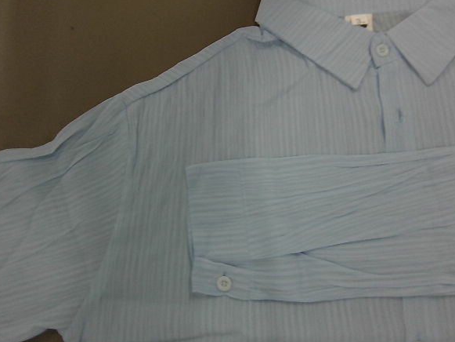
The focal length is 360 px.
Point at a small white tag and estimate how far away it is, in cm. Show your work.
Position in the image: (360, 20)
Edges: (348, 21), (372, 21)
Span in the image = 372 − 348 = 24 px
True span ≈ 2.3 cm
Depth = focal length × true span / span in the image = 360 × 2.3 / 24 = 34.5 cm
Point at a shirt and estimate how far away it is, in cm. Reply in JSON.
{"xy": [310, 125], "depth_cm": 33.4}
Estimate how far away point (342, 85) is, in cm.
34.0
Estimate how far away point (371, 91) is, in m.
0.336
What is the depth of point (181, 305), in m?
0.305
